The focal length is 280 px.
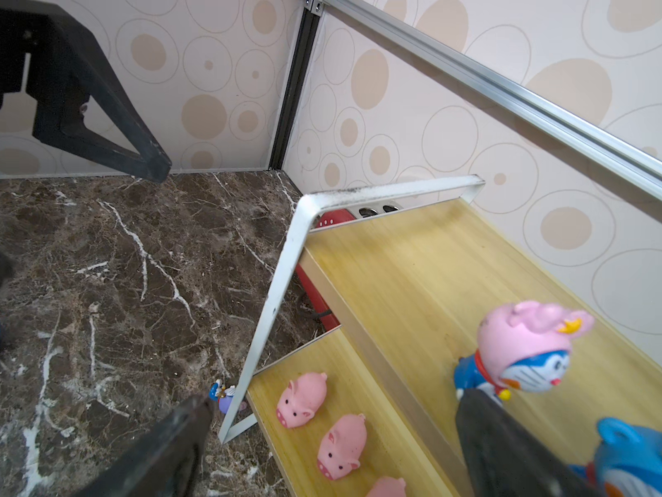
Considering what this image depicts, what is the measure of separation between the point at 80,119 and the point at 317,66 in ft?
2.084

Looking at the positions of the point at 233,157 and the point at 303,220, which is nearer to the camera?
the point at 303,220

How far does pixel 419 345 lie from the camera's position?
0.401ft

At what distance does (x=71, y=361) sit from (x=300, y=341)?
11.91 inches

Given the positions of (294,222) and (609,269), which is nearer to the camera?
(294,222)

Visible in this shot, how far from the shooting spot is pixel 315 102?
0.722 metres

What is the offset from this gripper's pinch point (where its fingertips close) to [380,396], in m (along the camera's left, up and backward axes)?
(-0.050, -0.095, -0.195)

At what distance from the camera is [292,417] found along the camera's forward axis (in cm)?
23.1

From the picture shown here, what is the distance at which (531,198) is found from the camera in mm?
415

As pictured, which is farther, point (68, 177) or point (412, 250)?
point (68, 177)

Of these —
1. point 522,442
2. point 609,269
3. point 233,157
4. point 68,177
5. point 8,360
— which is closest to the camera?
point 522,442

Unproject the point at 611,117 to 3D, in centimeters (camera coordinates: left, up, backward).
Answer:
(-34.7, 15.0, -33.5)

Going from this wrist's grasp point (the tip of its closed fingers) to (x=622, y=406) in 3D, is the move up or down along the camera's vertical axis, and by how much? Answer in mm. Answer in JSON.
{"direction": "down", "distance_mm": 28}

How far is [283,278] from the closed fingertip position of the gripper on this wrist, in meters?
0.074

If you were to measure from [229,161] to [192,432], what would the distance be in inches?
31.51

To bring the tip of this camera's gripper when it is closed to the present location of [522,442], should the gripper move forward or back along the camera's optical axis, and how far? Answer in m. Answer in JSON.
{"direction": "back", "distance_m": 0.027}

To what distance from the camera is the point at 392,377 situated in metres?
0.111

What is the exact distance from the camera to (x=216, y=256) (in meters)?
0.539

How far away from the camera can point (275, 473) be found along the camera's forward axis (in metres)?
0.351

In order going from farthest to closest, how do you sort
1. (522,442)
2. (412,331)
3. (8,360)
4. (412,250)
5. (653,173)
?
(8,360)
(653,173)
(412,250)
(412,331)
(522,442)

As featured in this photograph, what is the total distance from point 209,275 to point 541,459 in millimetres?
515

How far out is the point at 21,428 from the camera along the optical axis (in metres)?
0.299

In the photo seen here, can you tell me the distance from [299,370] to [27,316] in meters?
0.373

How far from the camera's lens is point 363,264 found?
14.6cm

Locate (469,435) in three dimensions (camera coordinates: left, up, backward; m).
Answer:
(-0.044, -0.056, -0.088)

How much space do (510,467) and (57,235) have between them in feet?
2.038

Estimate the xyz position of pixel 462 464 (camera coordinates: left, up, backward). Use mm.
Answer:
(-45, -69, -95)
